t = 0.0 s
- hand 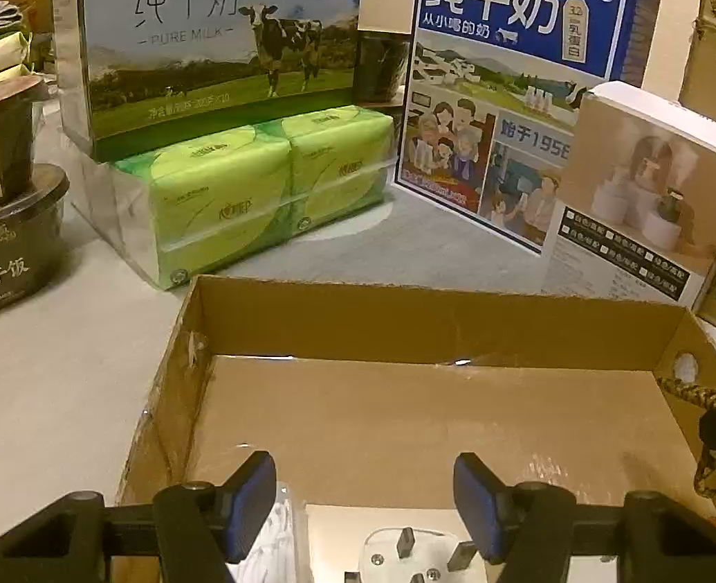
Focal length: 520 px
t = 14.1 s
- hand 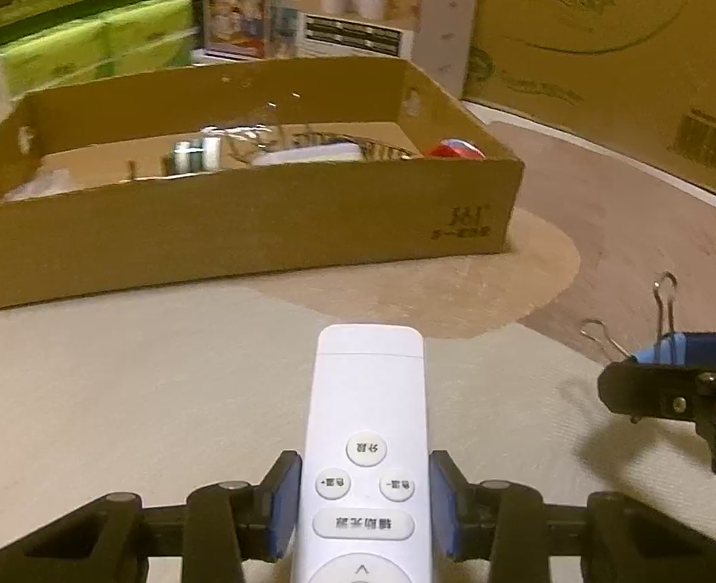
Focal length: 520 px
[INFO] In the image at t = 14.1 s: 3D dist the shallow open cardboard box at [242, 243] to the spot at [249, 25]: 464 mm
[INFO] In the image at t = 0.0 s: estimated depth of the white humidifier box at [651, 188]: 313 mm
